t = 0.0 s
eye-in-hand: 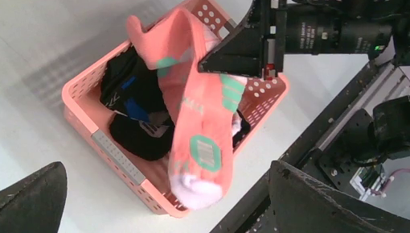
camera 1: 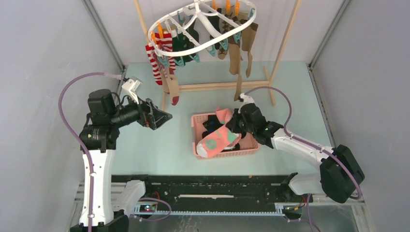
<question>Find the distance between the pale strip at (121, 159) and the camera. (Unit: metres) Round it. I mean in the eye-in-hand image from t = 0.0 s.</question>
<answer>It's 0.39 m away.</answer>
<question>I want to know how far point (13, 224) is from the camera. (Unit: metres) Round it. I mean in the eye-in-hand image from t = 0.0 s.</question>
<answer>Its depth is about 0.09 m.</answer>
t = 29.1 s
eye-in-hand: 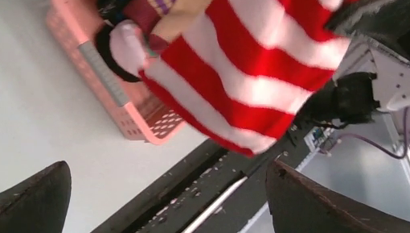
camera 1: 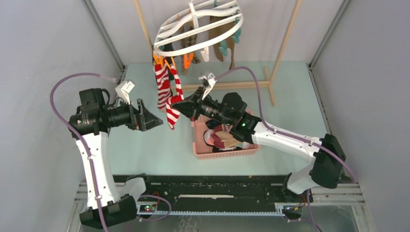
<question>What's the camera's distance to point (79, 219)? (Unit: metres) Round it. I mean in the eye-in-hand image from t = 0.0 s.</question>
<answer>That's 0.42 m.</answer>
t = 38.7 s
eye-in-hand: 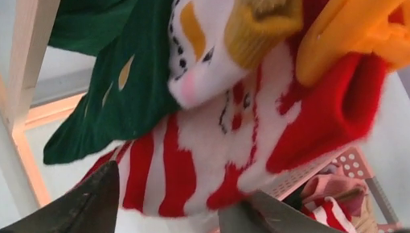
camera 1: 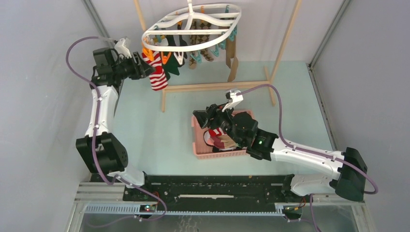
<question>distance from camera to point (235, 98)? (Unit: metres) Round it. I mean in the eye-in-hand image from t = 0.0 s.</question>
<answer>Its depth is about 0.47 m.</answer>
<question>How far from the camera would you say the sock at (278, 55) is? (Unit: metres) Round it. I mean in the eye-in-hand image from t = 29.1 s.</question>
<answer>Approximately 0.15 m.</answer>
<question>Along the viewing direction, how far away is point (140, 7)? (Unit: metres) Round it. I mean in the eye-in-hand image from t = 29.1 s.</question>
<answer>Close to 0.46 m.</answer>
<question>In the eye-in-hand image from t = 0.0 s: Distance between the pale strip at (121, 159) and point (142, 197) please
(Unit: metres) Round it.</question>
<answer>Somewhere around 0.09 m.</answer>
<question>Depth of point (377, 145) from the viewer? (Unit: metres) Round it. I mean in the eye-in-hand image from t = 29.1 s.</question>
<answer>Estimated at 0.88 m.</answer>
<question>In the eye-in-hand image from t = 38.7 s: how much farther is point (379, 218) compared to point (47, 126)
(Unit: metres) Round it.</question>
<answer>Estimated 0.18 m.</answer>
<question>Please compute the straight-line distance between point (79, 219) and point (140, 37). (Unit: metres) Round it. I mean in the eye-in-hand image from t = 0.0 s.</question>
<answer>Looks like 0.24 m.</answer>
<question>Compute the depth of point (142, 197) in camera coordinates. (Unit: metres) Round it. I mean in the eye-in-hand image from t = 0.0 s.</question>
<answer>The camera is 0.45 m from point (142, 197).</answer>
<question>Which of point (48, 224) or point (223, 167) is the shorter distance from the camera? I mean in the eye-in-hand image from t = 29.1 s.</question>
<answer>Looks like point (48, 224).</answer>
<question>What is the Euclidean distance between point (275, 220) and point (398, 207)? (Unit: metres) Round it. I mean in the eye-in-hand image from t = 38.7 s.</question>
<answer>roughly 0.75 m</answer>
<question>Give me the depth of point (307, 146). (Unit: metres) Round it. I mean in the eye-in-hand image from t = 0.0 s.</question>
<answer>Point (307, 146) sits about 0.66 m away.</answer>
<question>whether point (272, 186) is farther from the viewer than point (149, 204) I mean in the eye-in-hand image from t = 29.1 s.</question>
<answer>no</answer>
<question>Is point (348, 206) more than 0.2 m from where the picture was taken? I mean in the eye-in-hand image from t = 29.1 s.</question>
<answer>no</answer>
